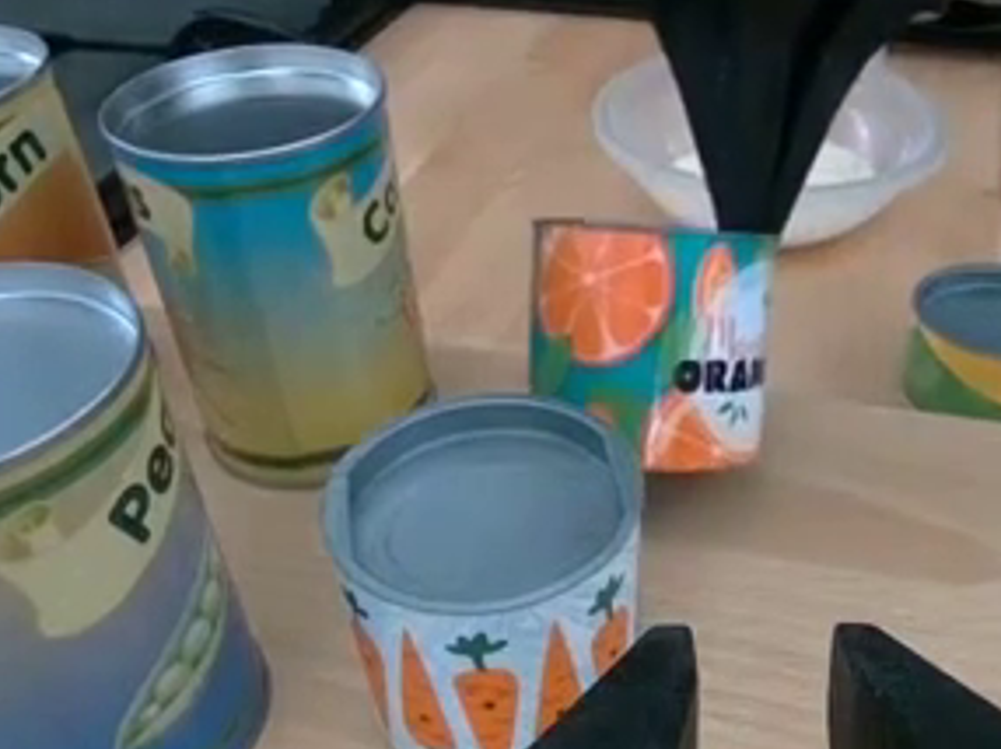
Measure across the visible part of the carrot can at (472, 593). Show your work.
Real size ~ 5.6 cm
Edge pixels: (351, 627), (638, 548)
Apparent size = sqrt((638 - 351)**2 + (627 - 548)**2) = 298 px
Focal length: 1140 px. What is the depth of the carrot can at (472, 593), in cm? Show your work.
Depth = focal length * real size / apparent size = 1140 * 5.6 / 298 = 21.4 cm
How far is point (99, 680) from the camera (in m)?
0.202
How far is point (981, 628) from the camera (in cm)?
27.4
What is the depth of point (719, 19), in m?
0.277
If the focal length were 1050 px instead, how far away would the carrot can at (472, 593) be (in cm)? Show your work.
Depth = focal length * real size / apparent size = 1050 * 5.6 / 298 = 19.7 cm
